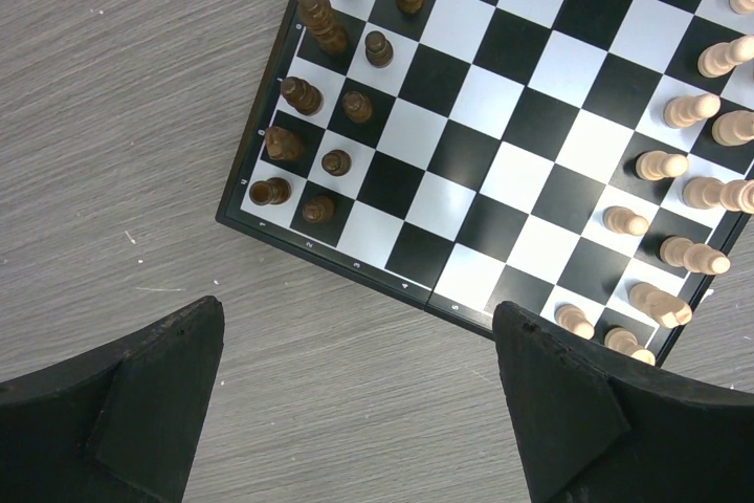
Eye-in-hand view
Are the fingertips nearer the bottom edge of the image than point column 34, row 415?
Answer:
no
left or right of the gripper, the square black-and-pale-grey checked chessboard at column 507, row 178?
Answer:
right
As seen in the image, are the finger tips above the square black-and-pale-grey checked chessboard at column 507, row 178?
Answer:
no
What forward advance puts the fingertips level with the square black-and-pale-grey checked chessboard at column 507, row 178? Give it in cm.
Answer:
11.6 centimetres
